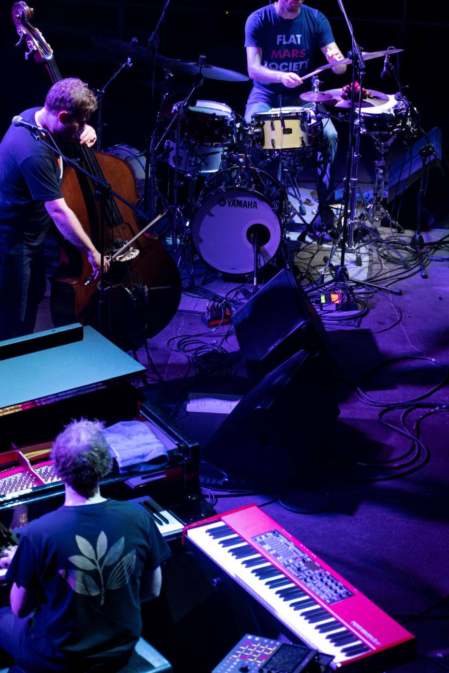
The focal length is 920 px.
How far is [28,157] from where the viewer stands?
4973mm

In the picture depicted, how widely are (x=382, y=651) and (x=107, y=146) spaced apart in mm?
8094

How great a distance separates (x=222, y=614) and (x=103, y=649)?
34.3 inches

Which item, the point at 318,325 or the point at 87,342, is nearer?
the point at 87,342

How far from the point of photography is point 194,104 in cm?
774

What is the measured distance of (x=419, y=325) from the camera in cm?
700

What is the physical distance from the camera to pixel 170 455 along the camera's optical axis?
12.0 feet

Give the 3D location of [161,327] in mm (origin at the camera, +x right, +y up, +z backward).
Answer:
(-425, 61, -6224)

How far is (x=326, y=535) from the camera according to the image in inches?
186

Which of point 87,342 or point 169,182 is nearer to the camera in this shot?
point 87,342

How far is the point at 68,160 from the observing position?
461 cm

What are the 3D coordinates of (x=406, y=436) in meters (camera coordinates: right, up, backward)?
(1.11, -0.61, -5.64)

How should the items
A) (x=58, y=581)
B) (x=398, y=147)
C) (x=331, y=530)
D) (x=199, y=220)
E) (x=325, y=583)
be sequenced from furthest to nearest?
1. (x=398, y=147)
2. (x=199, y=220)
3. (x=331, y=530)
4. (x=325, y=583)
5. (x=58, y=581)

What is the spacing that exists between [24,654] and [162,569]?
83cm

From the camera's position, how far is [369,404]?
5.97 metres

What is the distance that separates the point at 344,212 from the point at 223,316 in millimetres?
1315

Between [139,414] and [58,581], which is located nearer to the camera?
[58,581]

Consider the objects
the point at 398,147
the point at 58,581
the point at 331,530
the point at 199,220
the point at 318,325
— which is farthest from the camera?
the point at 398,147

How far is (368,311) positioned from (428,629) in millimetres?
3443

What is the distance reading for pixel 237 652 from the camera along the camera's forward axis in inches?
121

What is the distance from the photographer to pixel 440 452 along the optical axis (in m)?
5.49

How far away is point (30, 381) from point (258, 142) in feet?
14.2

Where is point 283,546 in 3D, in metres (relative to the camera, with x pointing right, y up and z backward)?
(0.24, -0.84, -3.70)
